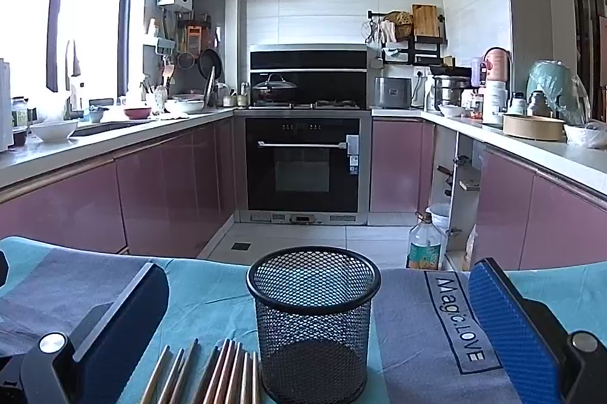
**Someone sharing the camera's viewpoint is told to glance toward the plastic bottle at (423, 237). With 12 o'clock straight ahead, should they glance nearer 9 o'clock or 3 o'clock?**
3 o'clock

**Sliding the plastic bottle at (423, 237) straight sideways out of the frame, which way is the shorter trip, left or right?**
Right

